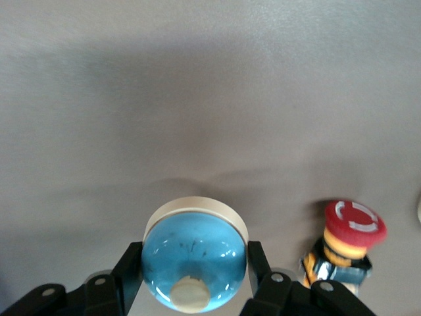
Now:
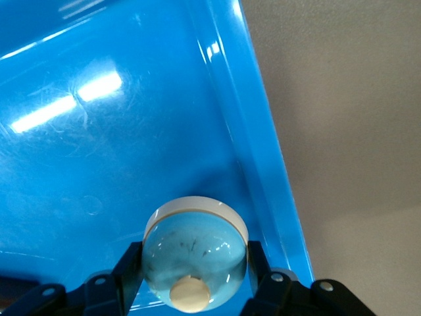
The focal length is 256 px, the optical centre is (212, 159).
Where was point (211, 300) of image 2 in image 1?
moved
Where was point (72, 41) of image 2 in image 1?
out of view
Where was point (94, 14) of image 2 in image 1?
out of view
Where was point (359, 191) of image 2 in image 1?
hidden
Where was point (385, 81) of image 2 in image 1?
[43, 250]
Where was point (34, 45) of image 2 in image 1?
out of view
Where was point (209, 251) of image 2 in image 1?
moved
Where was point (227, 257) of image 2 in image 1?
moved
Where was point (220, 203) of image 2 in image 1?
moved
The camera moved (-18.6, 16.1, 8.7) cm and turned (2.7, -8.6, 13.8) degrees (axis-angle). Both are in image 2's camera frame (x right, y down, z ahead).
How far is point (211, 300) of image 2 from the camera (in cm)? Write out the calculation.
Same point in image 1: it moved, so can't triangulate
Estimated depth ≈ 12.6 cm
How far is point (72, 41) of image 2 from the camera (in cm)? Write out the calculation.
Same point in image 1: out of view, so can't triangulate
Estimated depth ≈ 14.5 cm
